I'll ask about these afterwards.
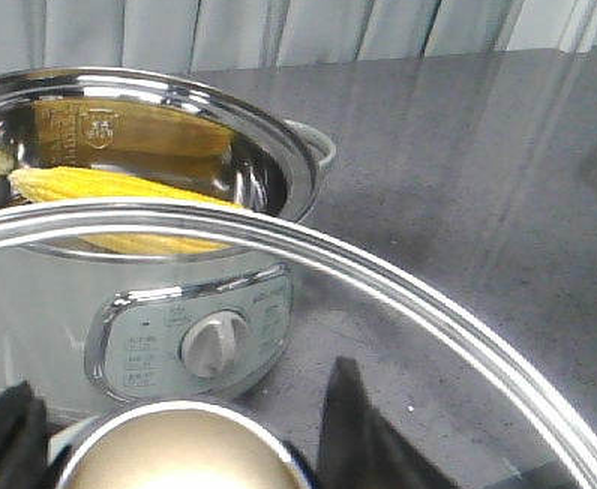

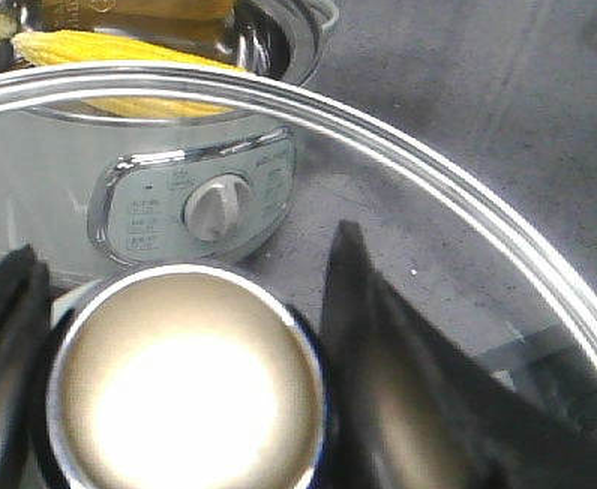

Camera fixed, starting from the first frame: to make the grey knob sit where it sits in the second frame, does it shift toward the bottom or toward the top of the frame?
toward the top
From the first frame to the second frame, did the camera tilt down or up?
down
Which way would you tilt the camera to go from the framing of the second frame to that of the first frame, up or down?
up
